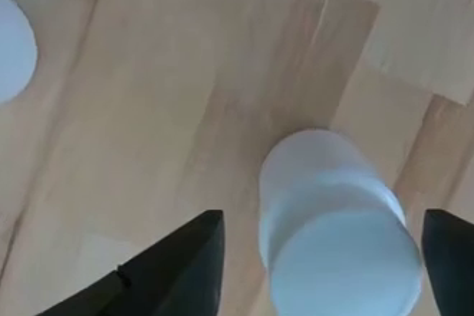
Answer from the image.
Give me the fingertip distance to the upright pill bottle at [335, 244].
5 millimetres
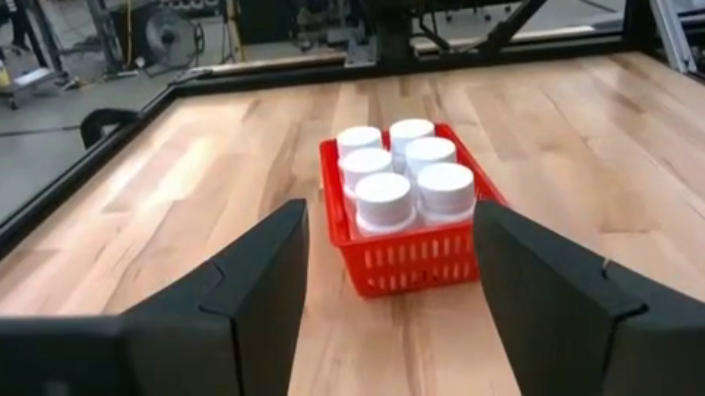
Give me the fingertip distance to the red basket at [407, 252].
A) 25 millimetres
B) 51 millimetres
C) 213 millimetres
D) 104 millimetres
C)
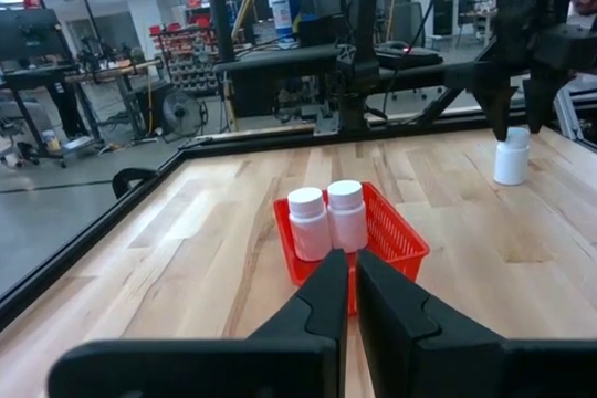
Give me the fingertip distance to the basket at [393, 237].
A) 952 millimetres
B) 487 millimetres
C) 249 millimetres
C)
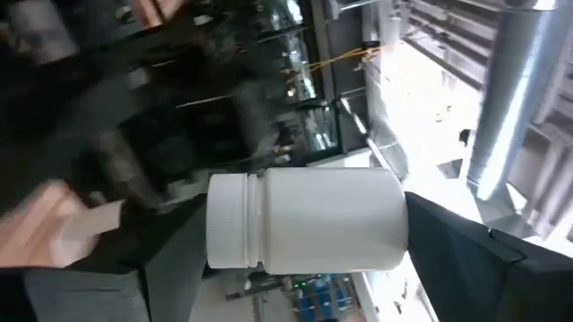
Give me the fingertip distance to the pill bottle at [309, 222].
12 millimetres
